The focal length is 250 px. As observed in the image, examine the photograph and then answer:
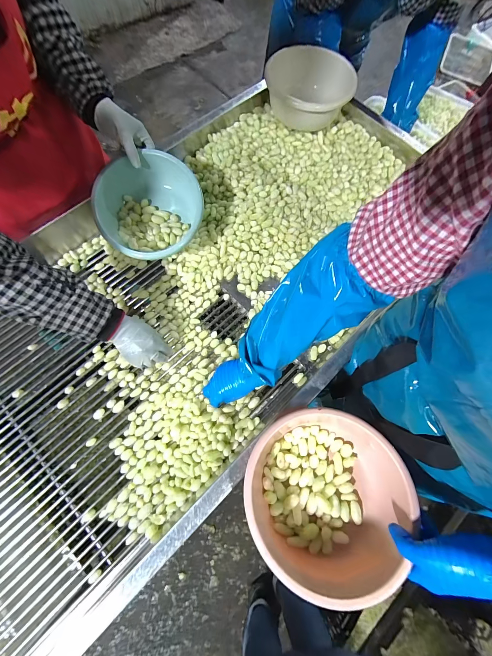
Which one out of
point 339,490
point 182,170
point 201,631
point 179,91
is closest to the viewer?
point 339,490

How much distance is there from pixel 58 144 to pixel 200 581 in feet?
4.830

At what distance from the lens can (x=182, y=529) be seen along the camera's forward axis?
41.1 cm

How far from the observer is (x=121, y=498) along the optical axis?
50.2 cm

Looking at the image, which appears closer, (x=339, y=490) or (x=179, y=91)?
(x=339, y=490)

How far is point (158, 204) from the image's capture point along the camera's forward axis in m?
0.692

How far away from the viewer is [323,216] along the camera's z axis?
2.313 feet

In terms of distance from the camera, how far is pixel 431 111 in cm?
139.3

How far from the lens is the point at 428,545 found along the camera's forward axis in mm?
298

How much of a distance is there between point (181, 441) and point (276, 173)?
0.746m

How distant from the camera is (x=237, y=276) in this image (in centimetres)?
66.3

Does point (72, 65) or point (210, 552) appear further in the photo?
point (210, 552)

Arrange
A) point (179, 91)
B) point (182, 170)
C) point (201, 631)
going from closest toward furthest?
point (182, 170)
point (201, 631)
point (179, 91)

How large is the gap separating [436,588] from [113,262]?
32.82 inches

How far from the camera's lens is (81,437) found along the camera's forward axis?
542mm

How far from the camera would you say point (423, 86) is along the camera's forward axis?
2.937ft

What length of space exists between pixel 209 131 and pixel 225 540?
147.5cm

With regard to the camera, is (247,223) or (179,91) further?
(179,91)

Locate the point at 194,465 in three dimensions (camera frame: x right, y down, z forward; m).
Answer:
(-0.105, 0.281, 0.514)

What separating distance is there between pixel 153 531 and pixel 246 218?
28.72 inches

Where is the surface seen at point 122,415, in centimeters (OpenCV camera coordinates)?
(-27.0, 19.1, 55.0)

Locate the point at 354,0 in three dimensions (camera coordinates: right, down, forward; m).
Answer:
(0.298, -0.897, 0.690)

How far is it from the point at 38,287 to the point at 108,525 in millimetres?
465
